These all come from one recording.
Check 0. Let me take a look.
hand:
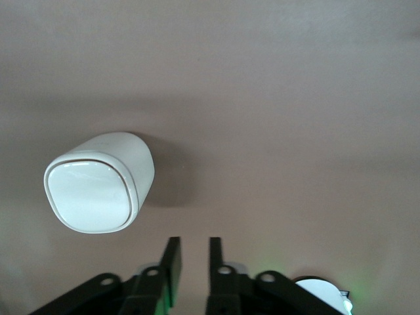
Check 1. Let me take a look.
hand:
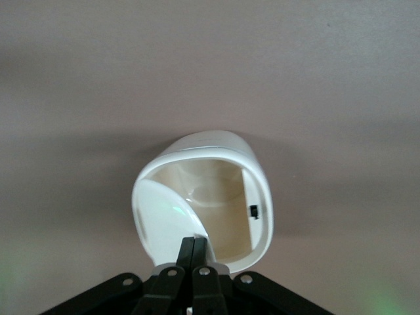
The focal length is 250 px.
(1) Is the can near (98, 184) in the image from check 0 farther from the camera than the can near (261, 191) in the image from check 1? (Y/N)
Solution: Y
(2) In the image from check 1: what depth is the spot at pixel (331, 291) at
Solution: 40.6 cm
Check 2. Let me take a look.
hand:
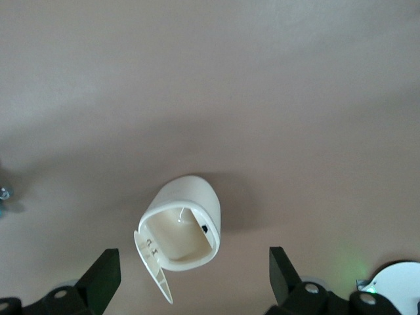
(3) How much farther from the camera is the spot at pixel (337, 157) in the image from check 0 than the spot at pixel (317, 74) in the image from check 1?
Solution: 14.5 cm
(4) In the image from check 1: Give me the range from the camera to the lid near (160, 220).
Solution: 22.2 cm
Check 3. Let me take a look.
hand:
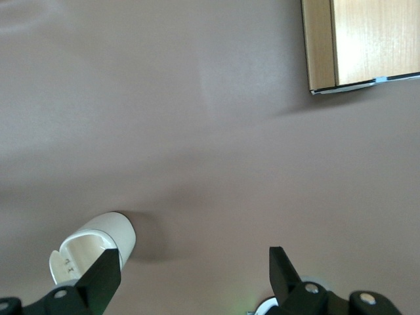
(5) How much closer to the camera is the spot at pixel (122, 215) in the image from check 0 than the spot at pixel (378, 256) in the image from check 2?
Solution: 19.7 cm
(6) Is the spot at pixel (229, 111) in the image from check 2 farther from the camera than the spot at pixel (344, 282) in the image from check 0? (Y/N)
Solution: N
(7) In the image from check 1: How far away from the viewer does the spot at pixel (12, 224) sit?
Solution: 41.3 cm
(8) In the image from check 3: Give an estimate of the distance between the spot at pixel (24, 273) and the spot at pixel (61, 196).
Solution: 27.3 cm
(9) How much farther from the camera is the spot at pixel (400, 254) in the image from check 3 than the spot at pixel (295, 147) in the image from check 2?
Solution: 18.2 cm
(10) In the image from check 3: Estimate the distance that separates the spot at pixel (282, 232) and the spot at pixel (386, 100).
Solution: 41.8 cm
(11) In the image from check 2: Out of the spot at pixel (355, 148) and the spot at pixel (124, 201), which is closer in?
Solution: the spot at pixel (355, 148)
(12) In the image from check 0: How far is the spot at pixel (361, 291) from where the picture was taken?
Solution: 58.2 cm
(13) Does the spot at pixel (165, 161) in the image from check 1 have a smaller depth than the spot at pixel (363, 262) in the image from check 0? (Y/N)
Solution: Y
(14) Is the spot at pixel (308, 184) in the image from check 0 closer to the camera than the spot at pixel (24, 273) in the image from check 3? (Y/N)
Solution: Y
